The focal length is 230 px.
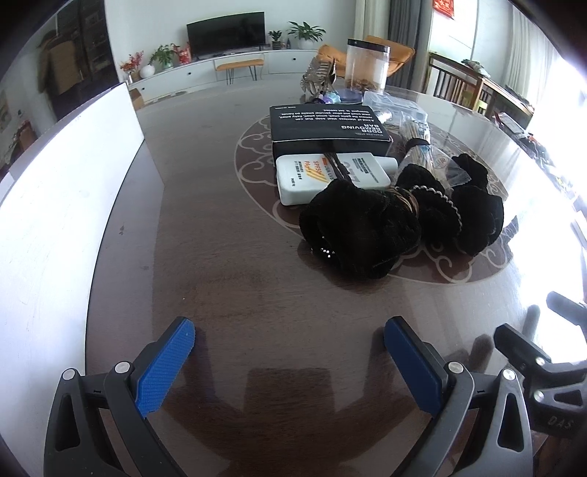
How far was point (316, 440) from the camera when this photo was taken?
0.08 metres

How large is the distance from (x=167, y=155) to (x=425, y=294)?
285 mm

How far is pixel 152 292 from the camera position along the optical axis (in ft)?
0.41

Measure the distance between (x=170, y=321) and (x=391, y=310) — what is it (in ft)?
0.42

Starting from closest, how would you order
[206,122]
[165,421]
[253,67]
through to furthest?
1. [165,421]
2. [206,122]
3. [253,67]

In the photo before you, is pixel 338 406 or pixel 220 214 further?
pixel 220 214

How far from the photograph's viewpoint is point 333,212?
118mm

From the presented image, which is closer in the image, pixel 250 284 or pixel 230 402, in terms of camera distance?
pixel 230 402

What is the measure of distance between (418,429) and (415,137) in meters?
0.25

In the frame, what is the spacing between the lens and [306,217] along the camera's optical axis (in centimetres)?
12.7

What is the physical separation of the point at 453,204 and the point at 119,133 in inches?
13.12

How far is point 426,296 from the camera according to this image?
0.401 feet

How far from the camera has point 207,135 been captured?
0.24 m

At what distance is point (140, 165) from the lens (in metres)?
0.21

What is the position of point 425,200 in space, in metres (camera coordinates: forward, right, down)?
(0.125, 0.090, -0.036)

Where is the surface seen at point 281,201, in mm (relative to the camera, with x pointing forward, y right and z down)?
(161, -4, -39)

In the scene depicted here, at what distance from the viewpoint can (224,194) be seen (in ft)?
0.57

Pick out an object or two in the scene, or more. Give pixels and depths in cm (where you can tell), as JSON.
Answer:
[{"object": "tall clear jar", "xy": [367, 64]}, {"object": "black box", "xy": [328, 128], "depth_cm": 16.6}, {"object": "white sunscreen bottle", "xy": [330, 175]}]
